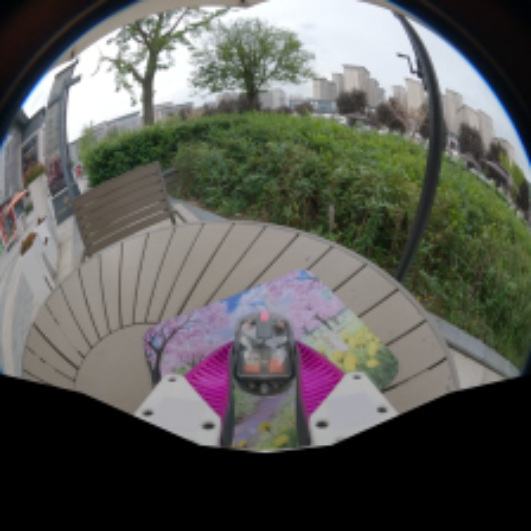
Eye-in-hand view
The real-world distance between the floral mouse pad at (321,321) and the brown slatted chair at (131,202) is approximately 95 cm.
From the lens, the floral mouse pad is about 26 cm away.
